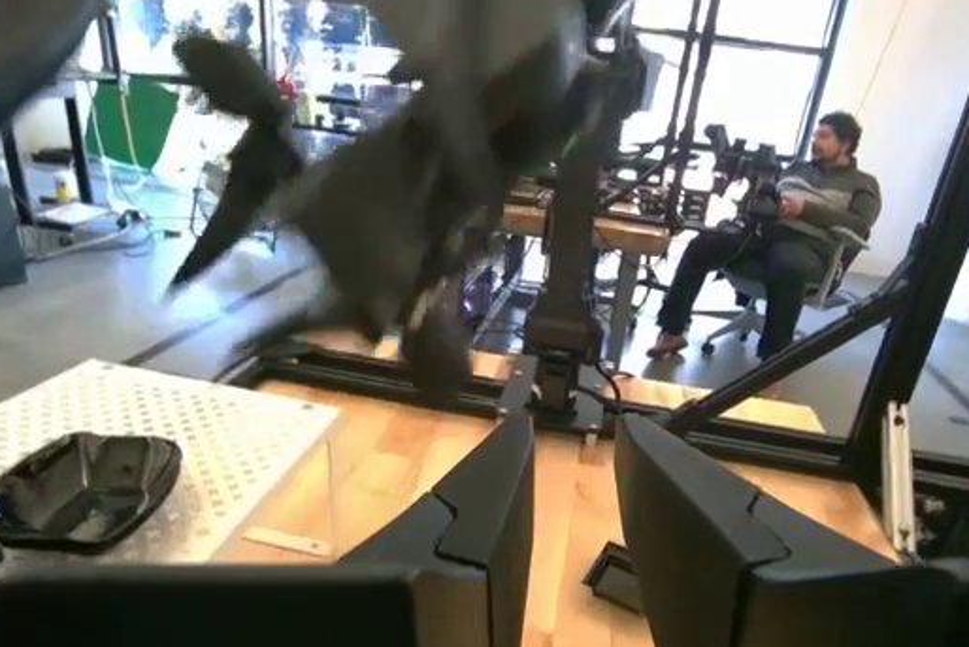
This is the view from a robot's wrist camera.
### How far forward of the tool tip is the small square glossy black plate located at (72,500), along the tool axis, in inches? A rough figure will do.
Around 7 inches.

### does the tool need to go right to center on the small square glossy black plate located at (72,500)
No.

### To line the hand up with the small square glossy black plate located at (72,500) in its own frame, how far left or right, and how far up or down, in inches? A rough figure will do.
10 inches to the left / 5 inches down.

